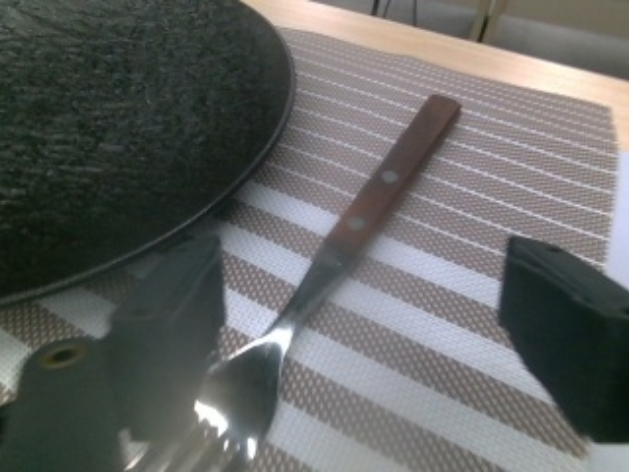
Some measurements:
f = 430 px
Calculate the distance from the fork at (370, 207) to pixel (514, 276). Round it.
7 cm
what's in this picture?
a fork with a wooden handle lies on a striped placemat next to a dark round plate, with dark gripper fingers at the edges.
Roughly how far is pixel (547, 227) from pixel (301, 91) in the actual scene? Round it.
13 cm
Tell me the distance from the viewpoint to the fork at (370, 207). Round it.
15 cm
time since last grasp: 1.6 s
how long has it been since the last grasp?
it's been 1.6 s since the last grasp.
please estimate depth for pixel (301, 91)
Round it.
21 cm
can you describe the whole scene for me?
a striped woven placemat sits on a light wooden table, with a dark, textured round plate on the left and a wooden-handled fork beside it. two dark gripper fingers reach in from the lower left and the right. a bit of the background shows past the far edge of the table.
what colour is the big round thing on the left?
it's black.
